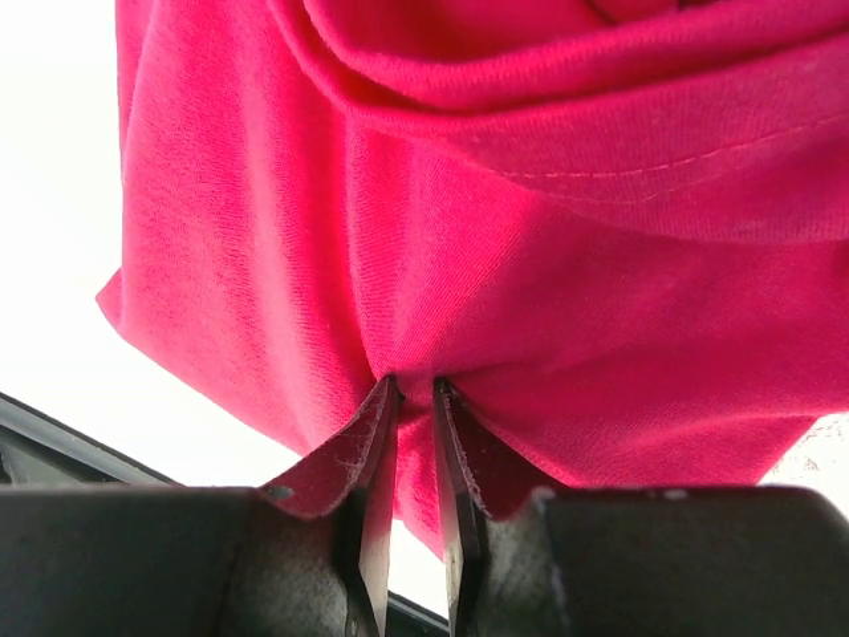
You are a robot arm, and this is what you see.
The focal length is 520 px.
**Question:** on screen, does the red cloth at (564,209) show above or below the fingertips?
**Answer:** above

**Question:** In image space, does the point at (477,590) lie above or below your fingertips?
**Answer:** below

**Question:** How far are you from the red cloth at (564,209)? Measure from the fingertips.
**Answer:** 6.9 cm

